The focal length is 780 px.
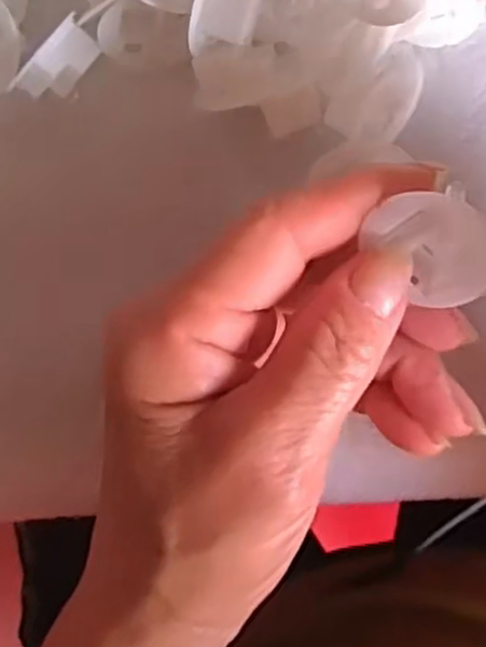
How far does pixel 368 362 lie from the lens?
184 millimetres

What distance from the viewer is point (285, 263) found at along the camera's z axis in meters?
0.186

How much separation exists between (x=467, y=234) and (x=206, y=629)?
4.42 inches

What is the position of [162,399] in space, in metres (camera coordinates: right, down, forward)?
(-0.019, 0.017, 0.182)

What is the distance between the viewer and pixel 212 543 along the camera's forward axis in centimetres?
18.2

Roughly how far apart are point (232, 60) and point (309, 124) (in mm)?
31

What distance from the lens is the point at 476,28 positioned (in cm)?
24.4

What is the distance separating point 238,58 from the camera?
0.221 m

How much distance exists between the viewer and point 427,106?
0.796 feet

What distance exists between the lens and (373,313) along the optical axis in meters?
0.186

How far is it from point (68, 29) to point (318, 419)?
137 millimetres

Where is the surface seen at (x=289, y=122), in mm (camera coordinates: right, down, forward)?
(14, -62, 230)

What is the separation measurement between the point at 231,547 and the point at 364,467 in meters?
0.081

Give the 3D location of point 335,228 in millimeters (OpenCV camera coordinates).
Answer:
(22, -24, 188)

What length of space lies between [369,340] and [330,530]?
1.068 feet

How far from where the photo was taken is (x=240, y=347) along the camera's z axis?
185 mm

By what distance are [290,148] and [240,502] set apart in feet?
0.359

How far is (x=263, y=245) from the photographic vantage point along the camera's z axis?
181mm
